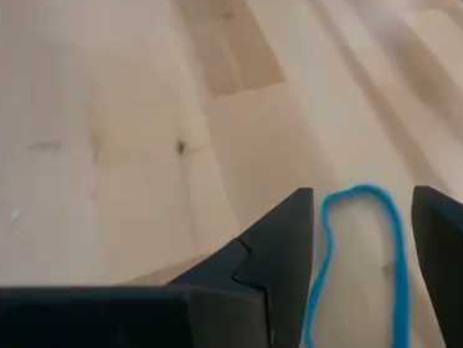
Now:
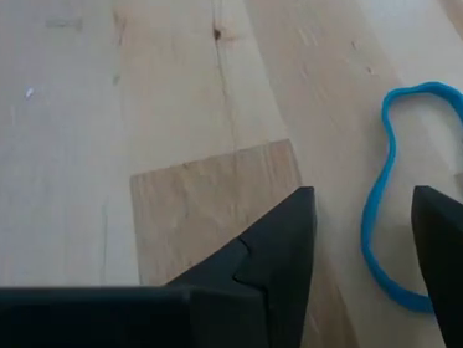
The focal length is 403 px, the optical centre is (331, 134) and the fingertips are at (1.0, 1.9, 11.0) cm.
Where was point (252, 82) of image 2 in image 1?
[212, 191]
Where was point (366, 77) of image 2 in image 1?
[310, 181]
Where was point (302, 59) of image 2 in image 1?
[254, 166]
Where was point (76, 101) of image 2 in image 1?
[57, 218]
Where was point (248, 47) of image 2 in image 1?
[208, 158]
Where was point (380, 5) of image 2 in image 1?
[321, 112]
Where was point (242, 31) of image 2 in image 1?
[202, 143]
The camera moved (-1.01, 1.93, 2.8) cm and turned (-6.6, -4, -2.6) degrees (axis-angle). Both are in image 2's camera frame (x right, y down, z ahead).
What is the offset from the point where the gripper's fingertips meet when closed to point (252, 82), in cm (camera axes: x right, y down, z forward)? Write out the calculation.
Match in image 1: (212, 191)
Lens distortion: small
With the camera's turn undone = (212, 191) rotated by (6.6, 4, 2.6) degrees = (242, 139)
Shift in y = 139 - 82 = 57 px
Pixels from centre = 139 - 134 = 5 px
Depth = (focal length * move down - pixels from centre * move ahead) / shift = (403 * 1.93 - 5 * 2.8) / 57 = (777.79 - 14) / 57 = 763.79 / 57 = 13.4 cm
Right of the camera = (x - centre x) * depth / focal length = (252 - 331) * 13.4 / 403 = -2.6 cm
Down from the camera = (y - centre y) * depth / focal length = (82 - 134) * 13.4 / 403 = -1.7 cm
Offset = (right, down, depth) - fingertips = (-2.6, -1.7, 13.4) - (1.0, 1.9, 11.0) = (-3.6, -3.6, 2.4) cm
If I closed now, would that point be between the fingertips? no
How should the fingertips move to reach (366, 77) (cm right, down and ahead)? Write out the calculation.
Match in image 1: (310, 181)
Lens distortion: small
With the camera's turn undone = (310, 181) rotated by (6.6, 4, 2.6) degrees = (337, 134)
Shift in y = 134 - 77 = 57 px
Pixels from centre = 134 - 134 = 0 px
Depth = (focal length * move down - pixels from centre * move ahead) / shift = (403 * 1.93 - 0 * 2.8) / 57 = (777.79 - 0) / 57 = 777.79 / 57 = 13.6 cm
Right of the camera = (x - centre x) * depth / focal length = (366 - 331) * 13.6 / 403 = 1.2 cm
Down from the camera = (y - centre y) * depth / focal length = (77 - 134) * 13.6 / 403 = -1.9 cm
Offset = (right, down, depth) - fingertips = (1.2, -1.9, 13.6) - (1.0, 1.9, 11.0) = (0.2, -3.8, 2.6) cm
If I closed now, would that point be between the fingertips? no
